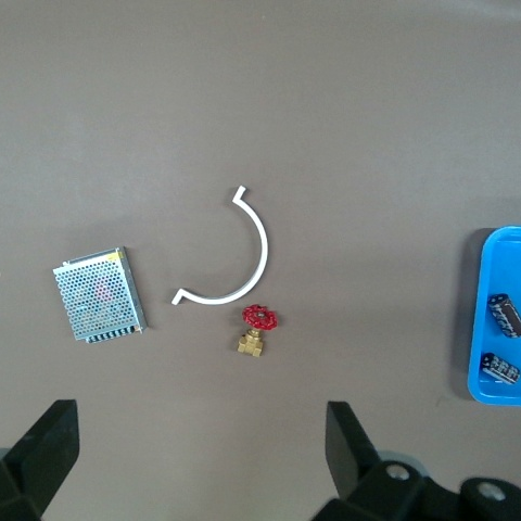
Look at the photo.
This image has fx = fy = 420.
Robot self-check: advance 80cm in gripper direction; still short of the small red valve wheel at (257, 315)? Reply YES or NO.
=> NO
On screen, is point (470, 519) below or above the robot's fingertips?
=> below
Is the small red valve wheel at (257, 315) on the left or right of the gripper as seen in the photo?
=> right
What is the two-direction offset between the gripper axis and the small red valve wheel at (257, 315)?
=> 5.2cm to the right; 4.9cm down
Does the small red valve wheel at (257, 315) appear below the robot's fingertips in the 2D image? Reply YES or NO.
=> NO
